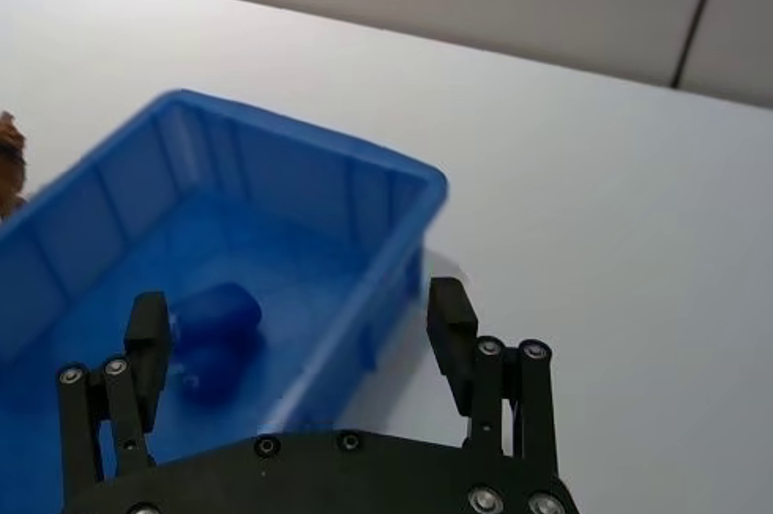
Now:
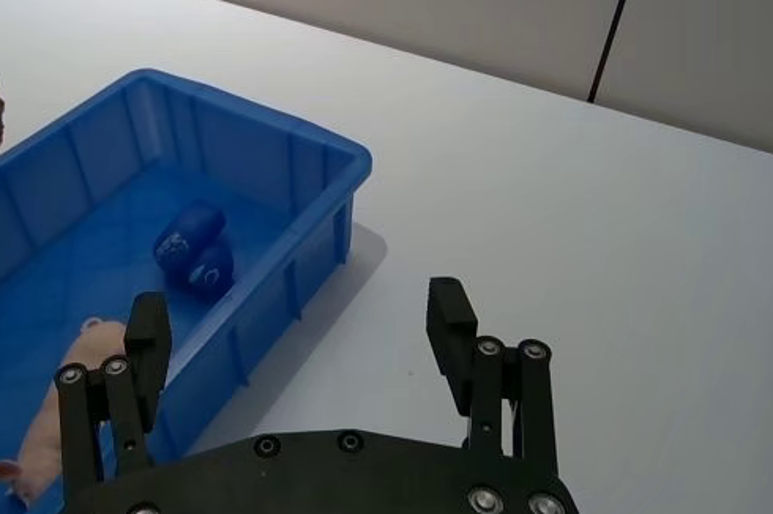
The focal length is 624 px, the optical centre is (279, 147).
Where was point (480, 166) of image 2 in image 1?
[558, 172]
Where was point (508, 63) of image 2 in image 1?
[574, 51]
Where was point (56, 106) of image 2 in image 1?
[81, 132]
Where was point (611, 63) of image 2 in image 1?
[697, 45]
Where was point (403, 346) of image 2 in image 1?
hidden
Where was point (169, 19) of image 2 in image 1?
[194, 27]
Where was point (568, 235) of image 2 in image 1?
[674, 250]
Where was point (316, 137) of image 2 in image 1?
[379, 160]
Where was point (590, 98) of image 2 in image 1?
[675, 83]
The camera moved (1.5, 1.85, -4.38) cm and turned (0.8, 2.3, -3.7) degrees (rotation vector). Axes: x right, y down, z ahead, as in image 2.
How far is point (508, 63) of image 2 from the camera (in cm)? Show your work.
Same point in image 1: (574, 51)
Lens distortion: small
Without the rotation = (574, 51) rotated by (-0.8, -2.3, 3.7) degrees = (549, 80)
Parallax in x = 549 - 508 = 41 px
Pixels from centre = 549 - 279 = 270 px
Depth = (focal length * move right - pixels from centre * move ahead) / parallax = (624 * 1.5 - 270 * (-4.38)) / 41 = (936 - (-1182.6)) / 41 = 2118.6 / 41 = 51.7 cm
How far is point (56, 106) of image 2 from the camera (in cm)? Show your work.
Same point in image 1: (81, 132)
Lens distortion: small
Without the rotation = (81, 132) rotated by (-0.8, -2.3, 3.7) degrees = (54, 127)
Parallax in y = 127 - 106 = 21 px
Pixels from centre = 127 - 147 = -20 px
Depth = (focal length * move down - pixels from centre * move ahead) / parallax = (624 * 1.85 - (-20) * (-4.38)) / 21 = (1154.4 - 87.6) / 21 = 1066.8 / 21 = 50.8 cm
